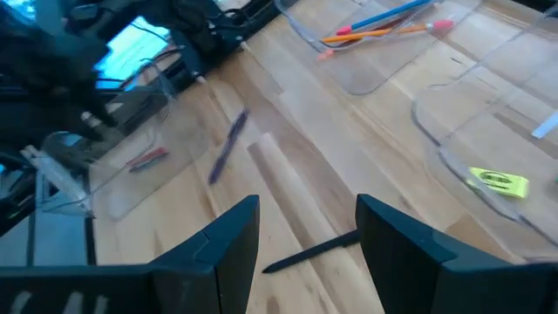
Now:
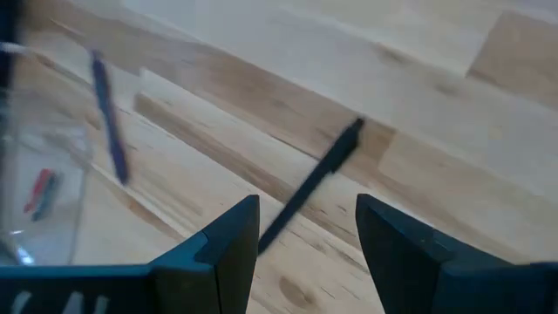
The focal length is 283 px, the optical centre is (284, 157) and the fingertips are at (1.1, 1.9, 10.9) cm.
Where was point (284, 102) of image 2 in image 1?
[338, 195]
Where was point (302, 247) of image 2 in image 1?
[298, 282]
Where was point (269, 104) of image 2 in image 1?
[328, 191]
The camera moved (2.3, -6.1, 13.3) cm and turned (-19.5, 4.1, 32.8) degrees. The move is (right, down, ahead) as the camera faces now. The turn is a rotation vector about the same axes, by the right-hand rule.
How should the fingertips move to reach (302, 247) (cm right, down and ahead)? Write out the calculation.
Same point in image 1: (298, 282)
Lens distortion: small
Corrected for the turn = (298, 282) rotated by (19.5, -4.1, -32.8) degrees = (313, 163)
Disparity in y = 163 - 247 = -84 px
Pixels from centre = 163 - 157 = 6 px
Depth = (focal length * move down - pixels from centre * move ahead) / disparity = (283 * (-6.1) - 6 * 13.3) / (-84) = (-1726.3 - 79.8) / (-84) = -1806.1 / (-84) = 21.5 cm
Right of the camera = (x - centre x) * depth / focal length = (302 - 284) * 21.5 / 283 = 1.4 cm
Down from the camera = (y - centre y) * depth / focal length = (247 - 157) * 21.5 / 283 = 6.8 cm
From the fingertips = (right, down, depth) - fingertips = (1.4, 6.8, 21.5) - (1.1, 1.9, 10.9) = (0.3, 4.9, 10.6) cm
Would the fingertips close on that exact spot? no
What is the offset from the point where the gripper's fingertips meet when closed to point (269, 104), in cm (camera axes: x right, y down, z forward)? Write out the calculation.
Same point in image 1: (328, 191)
Lens distortion: small
Corrected for the turn = (328, 191) rotated by (19.5, -4.1, -32.8) degrees = (293, 74)
Disparity in y = 74 - 104 = -30 px
Pixels from centre = 74 - 157 = -83 px
Depth = (focal length * move down - pixels from centre * move ahead) / disparity = (283 * (-6.1) - (-83) * 13.3) / (-30) = (-1726.3 - (-1103.9)) / (-30) = -622.4 / (-30) = 20.7 cm
Right of the camera = (x - centre x) * depth / focal length = (269 - 284) * 20.7 / 283 = -1.1 cm
Down from the camera = (y - centre y) * depth / focal length = (104 - 157) * 20.7 / 283 = -3.9 cm
From the fingertips = (right, down, depth) - fingertips = (-1.1, -3.9, 20.7) - (1.1, 1.9, 10.9) = (-2.2, -5.8, 9.8) cm
Would the fingertips close on that exact spot? no
